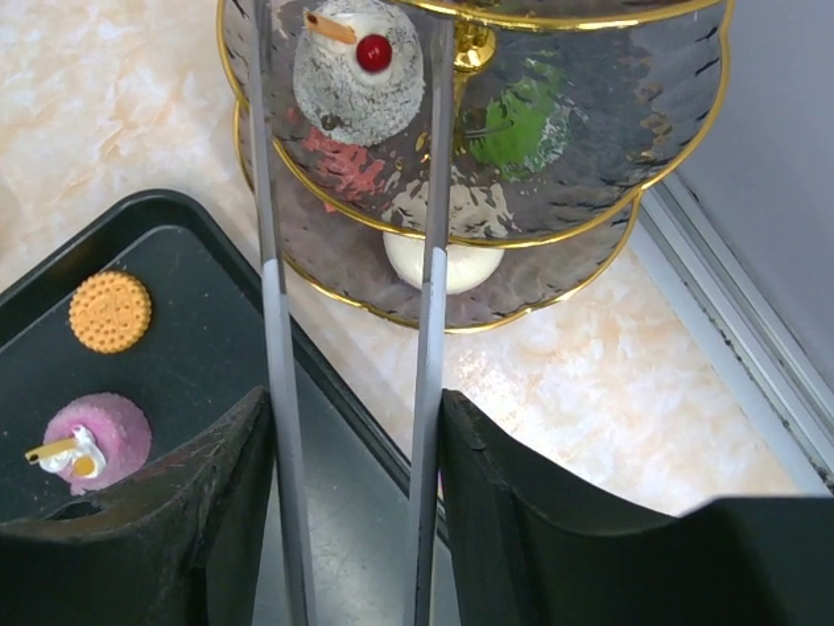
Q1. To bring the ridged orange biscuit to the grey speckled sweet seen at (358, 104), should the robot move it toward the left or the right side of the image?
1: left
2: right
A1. 2: right

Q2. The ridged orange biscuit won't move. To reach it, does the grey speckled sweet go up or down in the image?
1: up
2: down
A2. 2: down

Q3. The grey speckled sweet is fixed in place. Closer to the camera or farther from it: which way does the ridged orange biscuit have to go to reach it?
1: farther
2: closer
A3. 2: closer

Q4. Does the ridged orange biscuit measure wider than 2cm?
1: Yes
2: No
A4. 1: Yes

